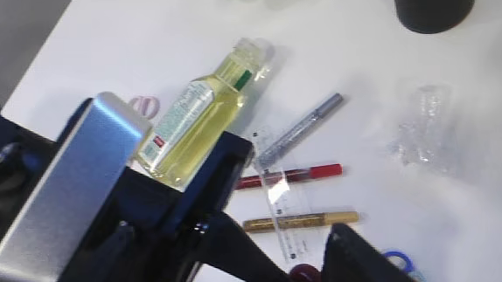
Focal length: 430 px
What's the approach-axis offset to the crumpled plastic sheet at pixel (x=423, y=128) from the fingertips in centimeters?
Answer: Approximately 31.2 cm
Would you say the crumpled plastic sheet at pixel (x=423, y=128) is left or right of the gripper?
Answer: Right
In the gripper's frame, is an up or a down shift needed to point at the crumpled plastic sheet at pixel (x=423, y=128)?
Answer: Down
